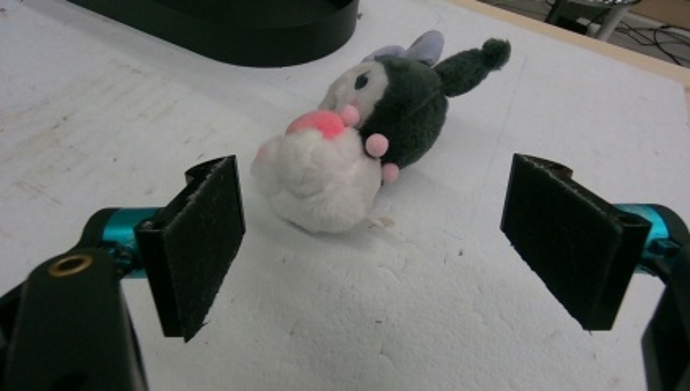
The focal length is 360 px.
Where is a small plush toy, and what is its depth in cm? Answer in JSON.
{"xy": [314, 170], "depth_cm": 14.0}
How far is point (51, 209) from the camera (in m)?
0.170
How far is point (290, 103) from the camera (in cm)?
23.1
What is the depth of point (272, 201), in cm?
16.3
